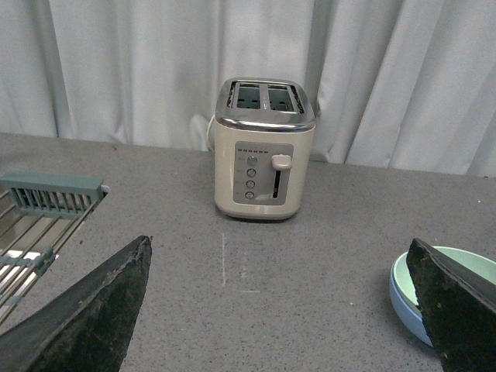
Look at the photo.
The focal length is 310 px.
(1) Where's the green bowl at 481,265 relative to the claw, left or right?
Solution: right
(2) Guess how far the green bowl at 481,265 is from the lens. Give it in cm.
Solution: about 39.2 centimeters
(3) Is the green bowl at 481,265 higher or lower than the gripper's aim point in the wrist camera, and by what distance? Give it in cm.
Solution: down 21.2 centimeters
